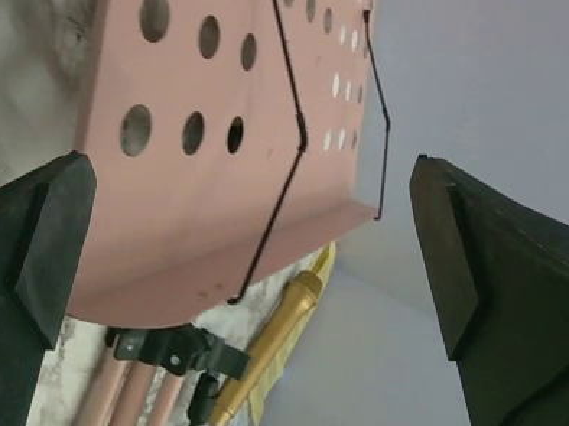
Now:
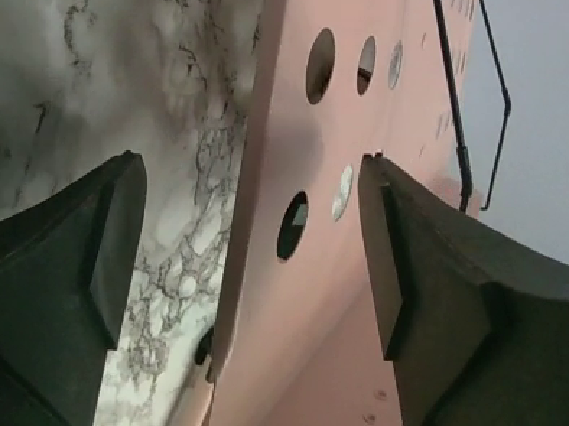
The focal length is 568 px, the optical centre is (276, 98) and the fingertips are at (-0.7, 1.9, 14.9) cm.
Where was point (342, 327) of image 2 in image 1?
[218, 255]
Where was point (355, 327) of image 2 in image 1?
[230, 257]
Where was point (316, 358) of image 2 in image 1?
[176, 270]
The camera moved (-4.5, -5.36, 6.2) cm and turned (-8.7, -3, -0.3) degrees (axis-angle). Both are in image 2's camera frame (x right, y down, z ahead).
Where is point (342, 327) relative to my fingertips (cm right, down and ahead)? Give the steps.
In image 1: (218, 255)
Lens distortion: small
With the camera's turn undone = (218, 255) rotated by (8.7, 3, 0.3) degrees = (249, 165)
Disparity in y = 165 - 327 = -162 px
Pixels from centre = 165 - 98 = 67 px
Depth = (focal length * move down - pixels from centre * move ahead) / disparity = (568 * (-5.36) - 67 * 6.2) / (-162) = (-3044.48 - 415.4) / (-162) = -3459.88 / (-162) = 21.4 cm
Right of the camera = (x - centre x) * depth / focal length = (342 - 276) * 21.4 / 568 = 2.5 cm
Down from the camera = (y - centre y) * depth / focal length = (327 - 98) * 21.4 / 568 = 8.6 cm
Offset = (right, down, depth) - fingertips = (2.5, 8.6, 21.4) - (-0.7, 1.9, 14.9) = (3.2, 6.7, 6.5) cm
Would closing now pinch that exact spot? no
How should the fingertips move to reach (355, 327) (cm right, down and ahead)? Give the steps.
In image 1: (230, 257)
Lens distortion: small
With the camera's turn undone = (230, 257) rotated by (8.7, 3, 0.3) degrees = (260, 167)
Disparity in y = 167 - 327 = -160 px
Pixels from centre = 167 - 98 = 69 px
Depth = (focal length * move down - pixels from centre * move ahead) / disparity = (568 * (-5.36) - 69 * 6.2) / (-160) = (-3044.48 - 427.8) / (-160) = -3472.28 / (-160) = 21.7 cm
Right of the camera = (x - centre x) * depth / focal length = (355 - 276) * 21.7 / 568 = 3.0 cm
Down from the camera = (y - centre y) * depth / focal length = (327 - 98) * 21.7 / 568 = 8.7 cm
Offset = (right, down, depth) - fingertips = (3.0, 8.7, 21.7) - (-0.7, 1.9, 14.9) = (3.7, 6.8, 6.8) cm
Would closing now pinch that exact spot? no
